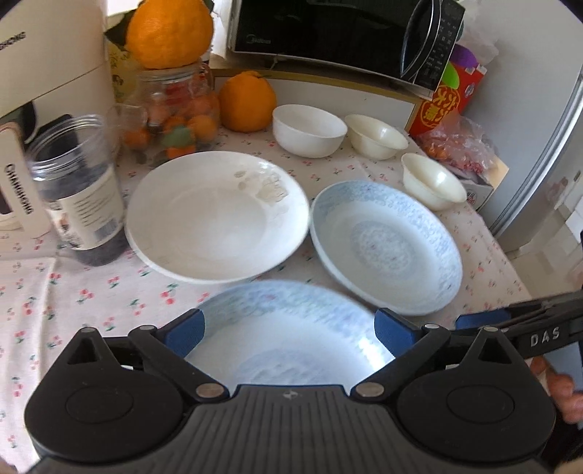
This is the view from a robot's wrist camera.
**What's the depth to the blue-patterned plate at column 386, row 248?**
About 28 cm.

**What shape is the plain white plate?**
The plain white plate is round.

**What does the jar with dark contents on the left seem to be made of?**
Clear plastic

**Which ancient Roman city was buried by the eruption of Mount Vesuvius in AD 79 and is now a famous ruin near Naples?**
Pompeii

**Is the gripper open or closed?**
The gripper is open, with its two blue-tipped jaws apart.

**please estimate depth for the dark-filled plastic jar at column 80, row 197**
Roughly 15 cm.

